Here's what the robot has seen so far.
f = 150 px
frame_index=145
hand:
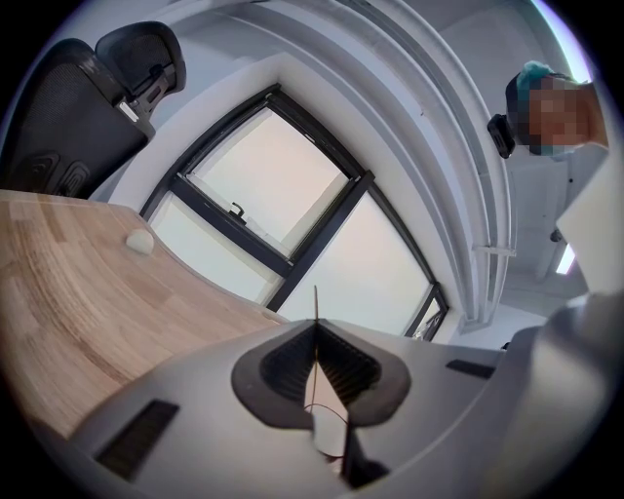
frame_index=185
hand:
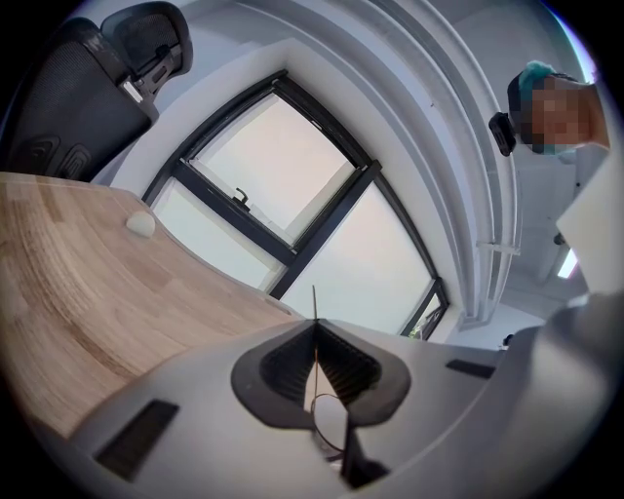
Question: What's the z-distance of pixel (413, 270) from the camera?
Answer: 135.3 centimetres

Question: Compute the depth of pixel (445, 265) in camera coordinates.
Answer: 123.2 centimetres

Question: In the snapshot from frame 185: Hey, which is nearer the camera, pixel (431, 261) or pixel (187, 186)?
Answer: pixel (187, 186)

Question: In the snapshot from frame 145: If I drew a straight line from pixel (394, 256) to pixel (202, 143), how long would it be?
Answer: 158.5 centimetres

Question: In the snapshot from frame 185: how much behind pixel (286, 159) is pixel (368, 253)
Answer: 32.9 centimetres

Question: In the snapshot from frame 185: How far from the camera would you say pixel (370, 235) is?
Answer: 106.7 centimetres

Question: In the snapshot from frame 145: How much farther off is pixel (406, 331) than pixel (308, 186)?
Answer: 55.5 centimetres

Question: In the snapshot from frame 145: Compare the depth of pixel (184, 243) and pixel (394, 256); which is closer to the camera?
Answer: pixel (184, 243)

